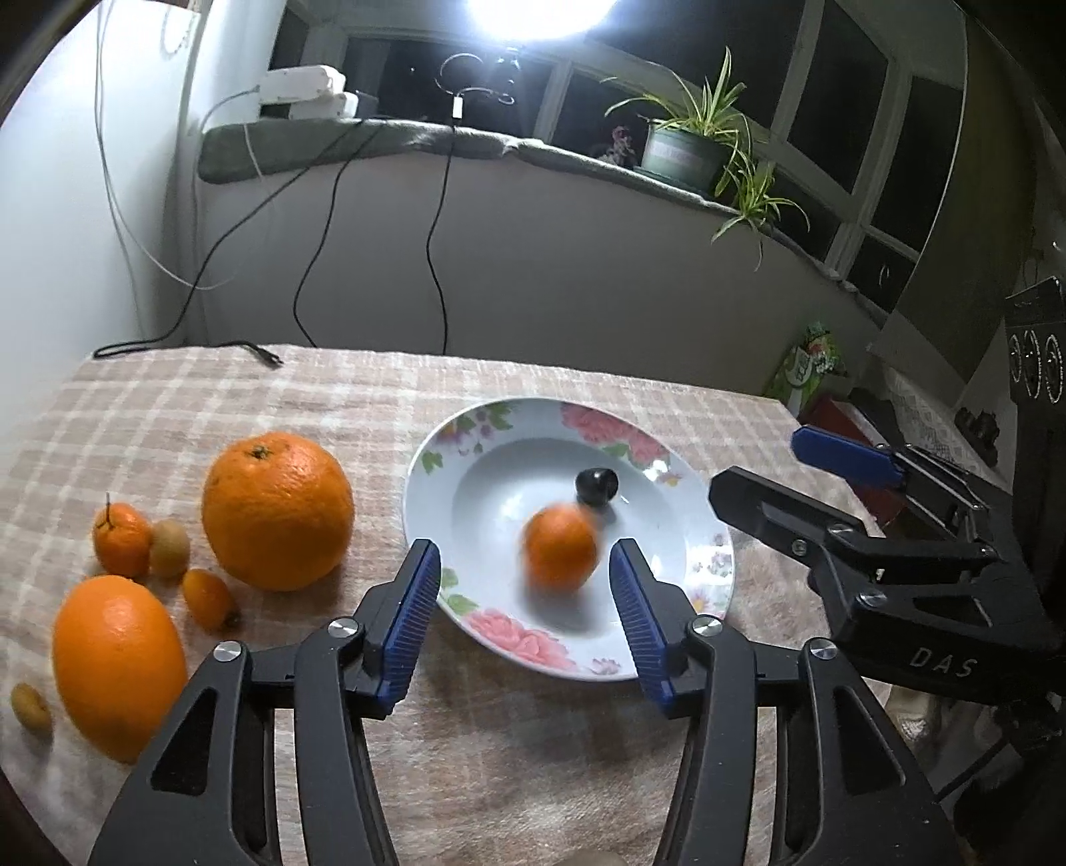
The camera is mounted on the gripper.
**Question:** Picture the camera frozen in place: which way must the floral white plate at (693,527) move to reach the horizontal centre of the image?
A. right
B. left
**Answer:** B

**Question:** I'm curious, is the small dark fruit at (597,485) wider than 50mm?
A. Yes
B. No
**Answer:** B

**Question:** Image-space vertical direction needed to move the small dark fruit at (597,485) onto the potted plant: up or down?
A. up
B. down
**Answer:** A

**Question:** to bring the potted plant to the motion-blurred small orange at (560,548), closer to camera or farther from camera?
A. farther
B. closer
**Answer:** B

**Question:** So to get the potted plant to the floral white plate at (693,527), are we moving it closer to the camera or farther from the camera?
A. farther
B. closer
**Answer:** B

